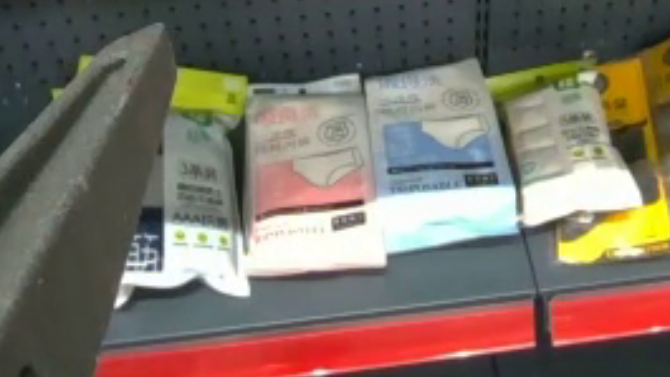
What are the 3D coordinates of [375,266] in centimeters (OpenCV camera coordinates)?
(3.4, 6.3, 70.6)

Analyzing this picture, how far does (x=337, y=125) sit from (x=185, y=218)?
6.23 inches

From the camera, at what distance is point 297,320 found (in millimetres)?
696

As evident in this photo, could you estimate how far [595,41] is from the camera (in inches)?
32.16

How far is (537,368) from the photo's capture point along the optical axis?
1035 mm

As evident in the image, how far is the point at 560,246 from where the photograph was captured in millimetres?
708

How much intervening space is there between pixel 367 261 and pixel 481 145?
0.146m

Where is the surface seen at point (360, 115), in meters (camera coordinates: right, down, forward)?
(0.023, -0.069, 0.776)

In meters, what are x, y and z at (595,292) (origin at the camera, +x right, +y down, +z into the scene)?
(0.212, 0.084, 0.680)

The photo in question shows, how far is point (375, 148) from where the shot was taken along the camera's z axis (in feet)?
2.457

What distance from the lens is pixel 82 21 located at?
787mm

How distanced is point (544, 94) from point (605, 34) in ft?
0.345

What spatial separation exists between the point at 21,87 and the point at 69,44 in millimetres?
78

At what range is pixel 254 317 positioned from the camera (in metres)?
0.703

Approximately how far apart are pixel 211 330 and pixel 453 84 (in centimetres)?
30.7

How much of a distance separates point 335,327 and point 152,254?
15.7 centimetres

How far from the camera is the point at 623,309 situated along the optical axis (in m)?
0.686

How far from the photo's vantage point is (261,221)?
2.362 feet
